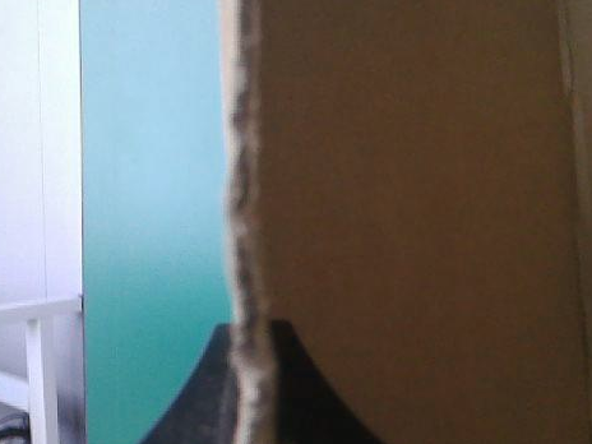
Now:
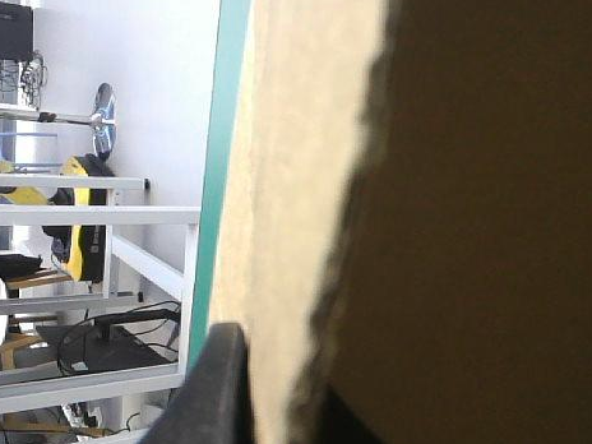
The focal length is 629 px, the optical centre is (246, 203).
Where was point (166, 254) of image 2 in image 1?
[3, 363]
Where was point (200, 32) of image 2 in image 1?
[15, 122]
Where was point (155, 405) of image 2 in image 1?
out of view
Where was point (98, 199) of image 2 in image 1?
out of view
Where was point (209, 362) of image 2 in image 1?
on the gripper
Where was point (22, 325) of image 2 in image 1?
out of view
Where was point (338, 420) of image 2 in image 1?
on the gripper
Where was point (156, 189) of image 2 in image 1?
out of view
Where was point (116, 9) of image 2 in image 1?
out of view
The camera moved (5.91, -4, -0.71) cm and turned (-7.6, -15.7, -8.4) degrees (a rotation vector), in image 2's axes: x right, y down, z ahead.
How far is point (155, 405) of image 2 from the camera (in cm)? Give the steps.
Match in image 1: out of view, so can't triangulate
Depth by eye ≈ 266.3 cm
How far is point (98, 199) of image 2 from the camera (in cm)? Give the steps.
Match in image 1: out of view, so can't triangulate
Depth by eye ≈ 355.9 cm
